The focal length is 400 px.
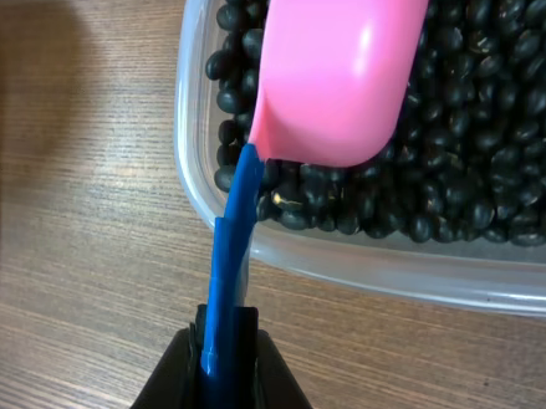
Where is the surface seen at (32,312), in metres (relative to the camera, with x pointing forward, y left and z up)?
(0.230, 0.146, -0.066)

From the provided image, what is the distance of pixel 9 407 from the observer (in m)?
0.234

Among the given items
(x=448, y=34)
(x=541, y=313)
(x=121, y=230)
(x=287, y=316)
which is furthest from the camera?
(x=121, y=230)

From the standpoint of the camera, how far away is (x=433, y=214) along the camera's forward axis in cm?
13.8

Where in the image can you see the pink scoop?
(341, 66)

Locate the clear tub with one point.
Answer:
(328, 259)

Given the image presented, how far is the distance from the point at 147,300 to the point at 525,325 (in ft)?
0.561

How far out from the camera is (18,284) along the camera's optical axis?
23.2cm

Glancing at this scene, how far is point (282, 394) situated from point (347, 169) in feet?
0.294

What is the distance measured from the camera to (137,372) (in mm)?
212

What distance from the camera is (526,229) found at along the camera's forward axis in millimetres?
136

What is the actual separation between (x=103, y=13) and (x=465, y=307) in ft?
0.745

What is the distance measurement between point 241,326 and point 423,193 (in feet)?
0.282

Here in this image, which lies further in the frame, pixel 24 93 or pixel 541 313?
pixel 24 93

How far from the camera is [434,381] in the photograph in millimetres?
178

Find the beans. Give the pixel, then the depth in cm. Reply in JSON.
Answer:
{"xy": [503, 165], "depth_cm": 14.3}

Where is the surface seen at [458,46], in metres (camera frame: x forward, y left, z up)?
(0.148, -0.064, 0.055)

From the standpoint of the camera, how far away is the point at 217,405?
0.072m

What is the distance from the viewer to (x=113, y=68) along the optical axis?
0.712ft

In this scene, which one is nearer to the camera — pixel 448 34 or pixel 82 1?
pixel 448 34
